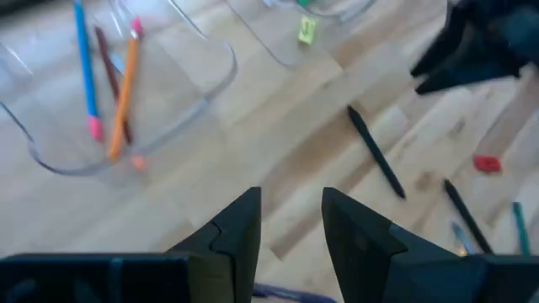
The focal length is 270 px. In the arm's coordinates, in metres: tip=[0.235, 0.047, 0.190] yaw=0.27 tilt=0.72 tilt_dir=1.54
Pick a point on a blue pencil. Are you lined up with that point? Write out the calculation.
Blue pencil: pixel (94, 121)
Where the gripper would land, going straight down: (233, 231)
Gap right in the image ≈ -0.156 m
Gap up in the image ≈ 0.111 m
Image right, in the arm's axes = (cos(yaw), sin(yaw)) = (cos(0.27), sin(0.27)) = (0.964, 0.267)
Image up, in the arm's axes = (-sin(yaw), cos(yaw)) = (-0.267, 0.964)
Move = gap right × image right + gap up × image up = -0.156 × (0.964, 0.267) + 0.111 × (-0.267, 0.964) = (-0.180, 0.065) m
Goal = tip + move = (0.235, 0.047) + (-0.180, 0.065) = (0.055, 0.112) m
Length of the move = √((-0.180)² + 0.065²) = 0.191 m
Lined up (within 0.02 m)? 0.191 ≥ 0.02, so no
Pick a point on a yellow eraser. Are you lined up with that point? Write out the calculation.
Yellow eraser: pixel (306, 36)
Where the gripper would land, going straight down: (233, 231)
Gap right in the image ≈ 0.093 m
Gap up in the image ≈ 0.280 m
Image right, in the arm's axes = (cos(yaw), sin(yaw)) = (cos(0.27), sin(0.27)) = (0.964, 0.267)
Image up, in the arm's axes = (-sin(yaw), cos(yaw)) = (-0.267, 0.964)
Move = gap right × image right + gap up × image up = 0.093 × (0.964, 0.267) + 0.280 × (-0.267, 0.964) = (0.015, 0.295) m
Goal = tip + move = (0.235, 0.047) + (0.015, 0.295) = (0.250, 0.342) m
Length of the move = √(0.015² + 0.295²) = 0.295 m
Lined up (within 0.02 m)? 0.295 ≥ 0.02, so no
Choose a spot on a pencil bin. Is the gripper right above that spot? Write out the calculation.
Pencil bin: pixel (186, 62)
Where the gripper would land, going straight down: (233, 231)
Gap right in the image ≈ -0.071 m
Gap up in the image ≈ 0.205 m
Image right, in the arm's axes = (cos(yaw), sin(yaw)) = (cos(0.27), sin(0.27)) = (0.964, 0.267)
Image up, in the arm's axes = (-sin(yaw), cos(yaw)) = (-0.267, 0.964)
Move = gap right × image right + gap up × image up = -0.071 × (0.964, 0.267) + 0.205 × (-0.267, 0.964) = (-0.123, 0.179) m
Goal = tip + move = (0.235, 0.047) + (-0.123, 0.179) = (0.112, 0.226) m
Length of the move = √((-0.123)² + 0.179²) = 0.217 m
Lined up (within 0.02 m)? 0.217 ≥ 0.02, so no
